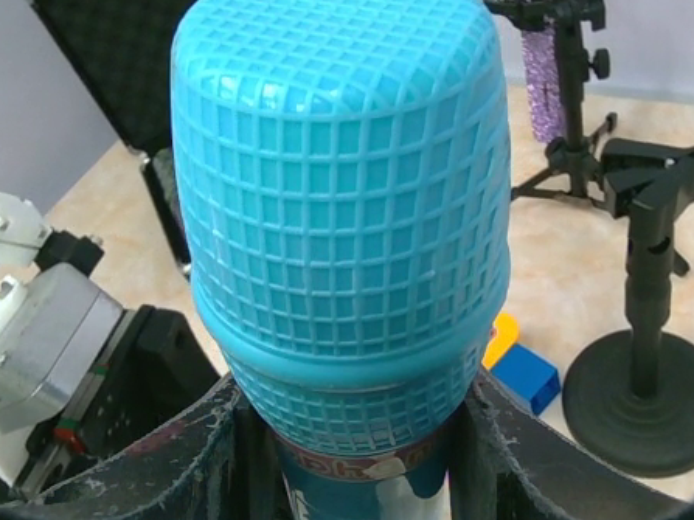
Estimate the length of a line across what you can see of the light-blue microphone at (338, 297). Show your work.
Physical size ~ 4.1 cm
Opposite edges: (193, 297), (505, 297)
Size in the image = 505 - 193 = 312 px
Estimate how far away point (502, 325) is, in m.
0.507
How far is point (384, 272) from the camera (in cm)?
7.5
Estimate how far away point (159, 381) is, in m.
0.251
